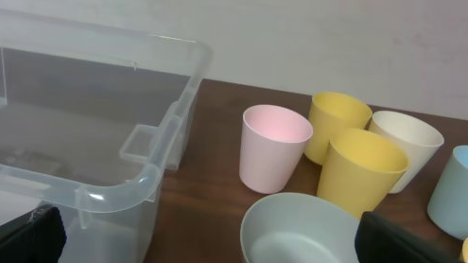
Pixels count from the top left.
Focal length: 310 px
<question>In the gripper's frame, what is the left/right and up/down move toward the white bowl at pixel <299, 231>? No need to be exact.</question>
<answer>It's 9 centimetres right and 15 centimetres down.</answer>
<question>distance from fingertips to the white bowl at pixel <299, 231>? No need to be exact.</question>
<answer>I'd put it at 24 centimetres.</answer>
